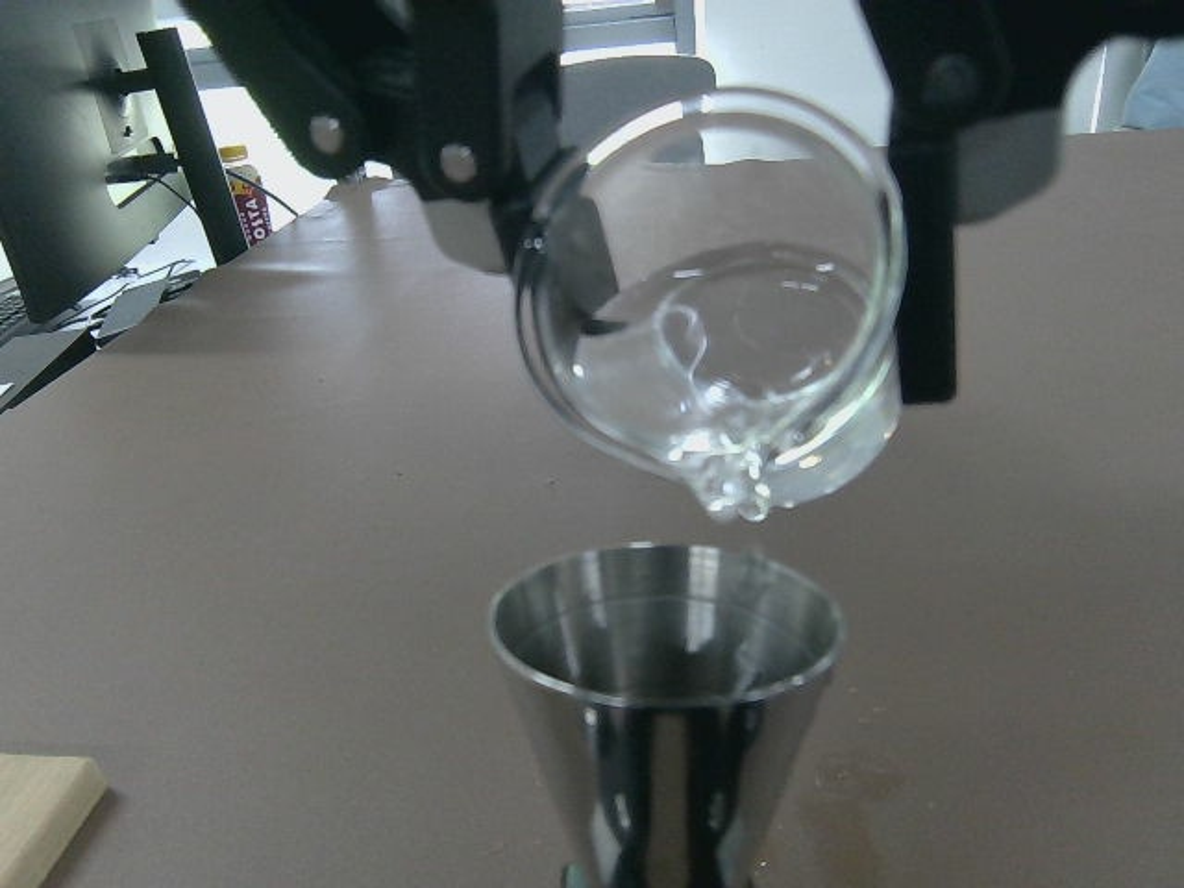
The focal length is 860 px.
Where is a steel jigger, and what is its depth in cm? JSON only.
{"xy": [666, 711], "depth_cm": 9.9}
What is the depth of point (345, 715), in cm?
35.1
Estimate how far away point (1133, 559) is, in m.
0.386
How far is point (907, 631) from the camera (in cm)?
36.1
